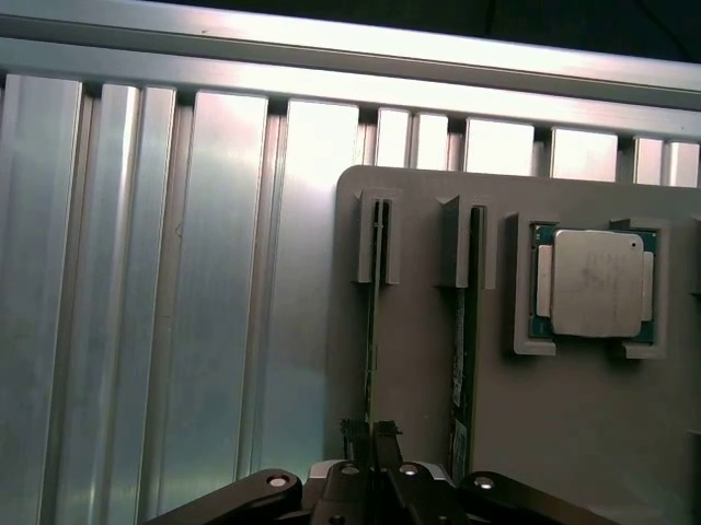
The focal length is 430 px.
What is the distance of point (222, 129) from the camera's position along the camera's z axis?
18.6cm

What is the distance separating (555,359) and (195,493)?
0.533ft

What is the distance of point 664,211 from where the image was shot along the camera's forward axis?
189 millimetres

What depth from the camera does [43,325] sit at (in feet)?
0.586

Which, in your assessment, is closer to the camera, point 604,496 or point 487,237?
point 487,237

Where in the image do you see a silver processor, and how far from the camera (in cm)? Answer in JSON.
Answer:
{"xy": [597, 282], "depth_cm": 17.0}

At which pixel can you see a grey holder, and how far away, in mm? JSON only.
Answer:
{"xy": [422, 362], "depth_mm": 179}

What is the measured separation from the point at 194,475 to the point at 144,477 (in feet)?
0.069

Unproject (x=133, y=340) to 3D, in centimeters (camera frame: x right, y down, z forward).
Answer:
(-9.2, 3.1, 18.1)

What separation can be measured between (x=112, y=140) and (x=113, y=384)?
0.341 ft

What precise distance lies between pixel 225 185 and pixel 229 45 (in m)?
0.062

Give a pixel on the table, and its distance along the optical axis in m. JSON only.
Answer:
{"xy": [165, 329], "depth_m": 0.182}

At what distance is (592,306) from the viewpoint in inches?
6.69

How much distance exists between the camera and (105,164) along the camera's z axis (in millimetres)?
183

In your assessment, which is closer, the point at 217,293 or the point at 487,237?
the point at 487,237

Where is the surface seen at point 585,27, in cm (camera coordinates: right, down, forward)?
(59.4, -60.4, 107.3)

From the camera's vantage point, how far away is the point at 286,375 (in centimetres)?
18.3

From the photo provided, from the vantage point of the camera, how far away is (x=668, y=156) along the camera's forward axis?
0.198m

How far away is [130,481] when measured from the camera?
0.587 ft
